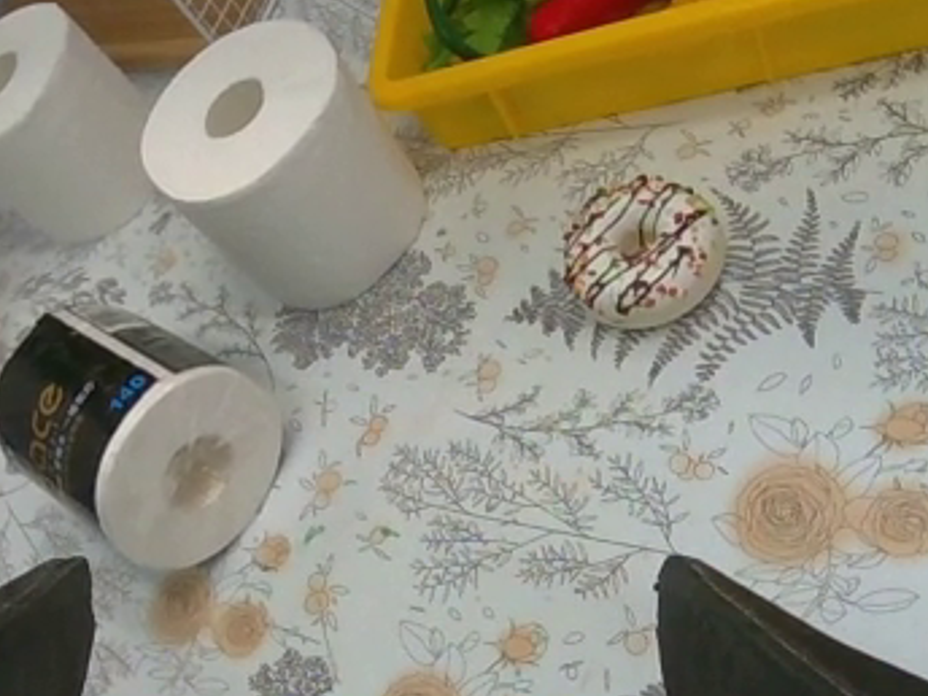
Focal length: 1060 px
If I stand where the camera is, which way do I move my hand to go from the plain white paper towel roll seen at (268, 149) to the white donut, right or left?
right
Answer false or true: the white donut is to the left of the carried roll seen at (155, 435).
false
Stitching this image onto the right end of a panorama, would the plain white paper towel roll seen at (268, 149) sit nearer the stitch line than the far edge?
yes
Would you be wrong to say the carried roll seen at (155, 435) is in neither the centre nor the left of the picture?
yes
